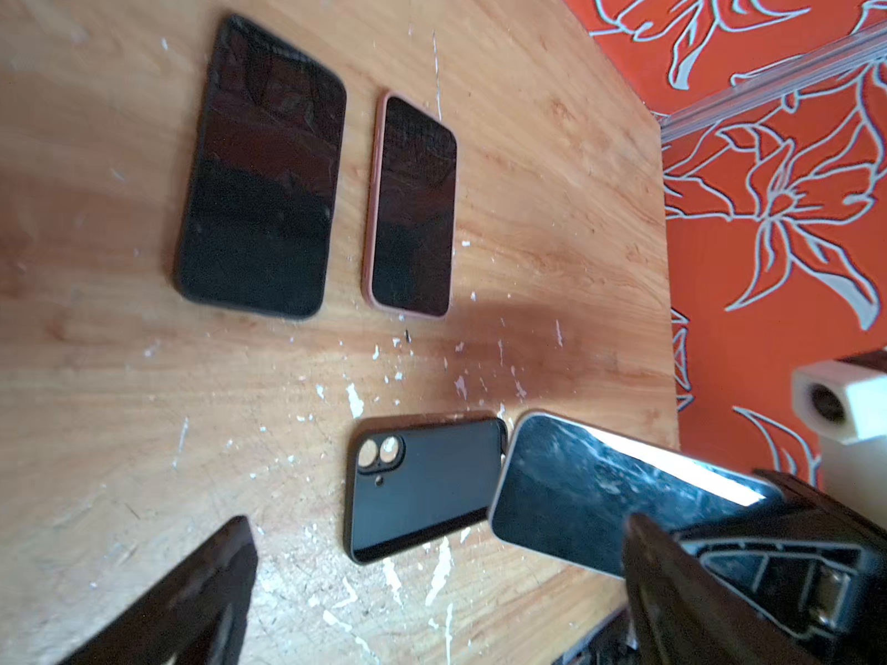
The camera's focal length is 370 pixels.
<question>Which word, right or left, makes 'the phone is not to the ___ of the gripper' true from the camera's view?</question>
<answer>Left.</answer>
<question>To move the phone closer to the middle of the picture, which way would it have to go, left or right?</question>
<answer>Left.</answer>
